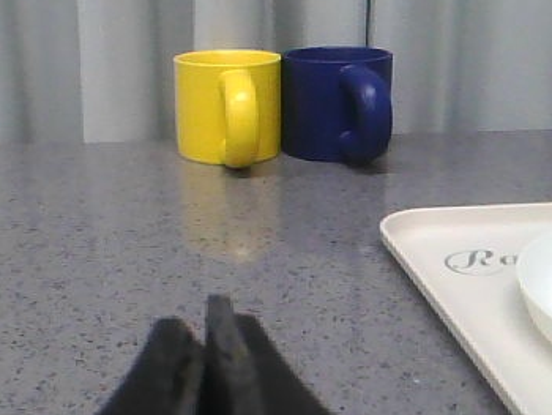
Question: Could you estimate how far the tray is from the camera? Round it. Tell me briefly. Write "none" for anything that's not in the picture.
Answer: About 0.38 meters.

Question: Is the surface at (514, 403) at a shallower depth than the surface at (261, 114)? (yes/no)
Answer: yes

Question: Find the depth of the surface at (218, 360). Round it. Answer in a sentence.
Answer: The camera is 0.10 meters from the surface at (218, 360).

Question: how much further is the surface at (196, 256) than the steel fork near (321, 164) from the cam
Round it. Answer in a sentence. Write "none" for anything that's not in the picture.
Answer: none

